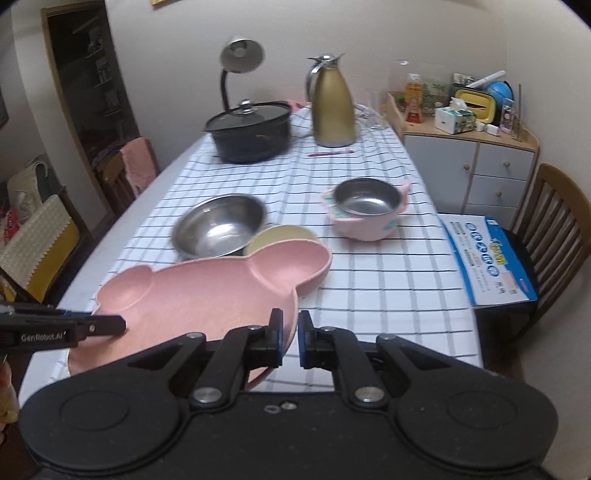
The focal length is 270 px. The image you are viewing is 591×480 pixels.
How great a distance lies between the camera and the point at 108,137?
2859 mm

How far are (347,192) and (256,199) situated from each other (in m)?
0.176

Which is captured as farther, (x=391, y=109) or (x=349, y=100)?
(x=391, y=109)

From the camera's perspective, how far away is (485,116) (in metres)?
0.787

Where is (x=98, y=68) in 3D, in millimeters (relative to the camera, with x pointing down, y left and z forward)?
(-2240, 2355, 2175)

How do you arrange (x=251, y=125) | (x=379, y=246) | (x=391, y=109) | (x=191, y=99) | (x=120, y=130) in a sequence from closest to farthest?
(x=379, y=246) → (x=251, y=125) → (x=391, y=109) → (x=191, y=99) → (x=120, y=130)

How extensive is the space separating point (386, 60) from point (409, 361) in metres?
1.222

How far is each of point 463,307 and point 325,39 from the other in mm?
1100

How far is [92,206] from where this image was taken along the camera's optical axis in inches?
76.42

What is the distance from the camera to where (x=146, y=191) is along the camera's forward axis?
30.19 inches

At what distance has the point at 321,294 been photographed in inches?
16.18

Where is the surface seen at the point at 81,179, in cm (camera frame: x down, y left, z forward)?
(-61.9, 179.5, 179.5)

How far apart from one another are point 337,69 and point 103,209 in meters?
2.350

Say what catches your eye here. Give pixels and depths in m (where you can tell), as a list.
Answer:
- plate (206, 295)
- cluttered cabinet (468, 162): 0.813 m
- blue-white box (484, 259): 0.763 m
- wooden chair (547, 236)

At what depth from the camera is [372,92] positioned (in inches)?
32.16

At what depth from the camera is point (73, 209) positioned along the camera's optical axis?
1667 millimetres

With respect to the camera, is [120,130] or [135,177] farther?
[120,130]

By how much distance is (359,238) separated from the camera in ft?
1.513
